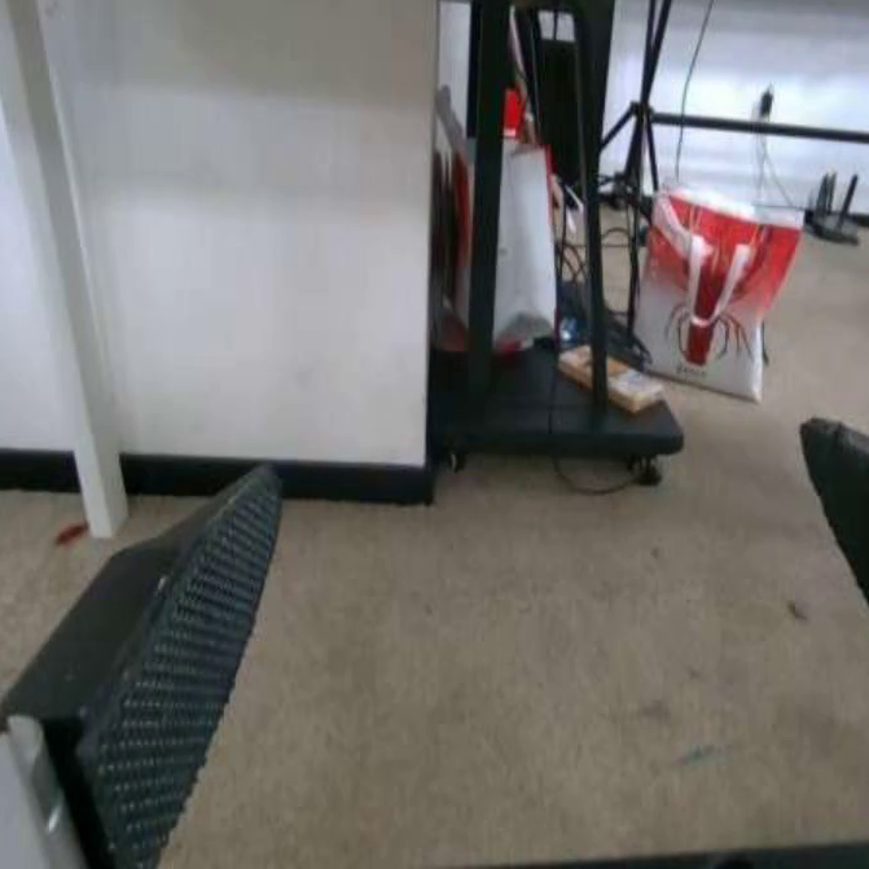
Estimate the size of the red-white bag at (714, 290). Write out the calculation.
Real size ≈ 25.6 cm
Edge pixels: (644, 273), (771, 305)
Size in the image = √((771 - 644)² + (305 - 273)²) = 131 px
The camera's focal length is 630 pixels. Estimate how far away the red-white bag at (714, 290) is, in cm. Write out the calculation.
Depth = focal length · real size / size in the image = 630 · 25.6 / 131 = 123.1 cm
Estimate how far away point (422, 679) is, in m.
0.699
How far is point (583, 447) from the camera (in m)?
1.007
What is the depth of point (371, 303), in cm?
85.0
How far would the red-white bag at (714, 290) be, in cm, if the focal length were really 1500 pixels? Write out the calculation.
Depth = focal length · real size / size in the image = 1500 · 25.6 / 131 = 293.1 cm
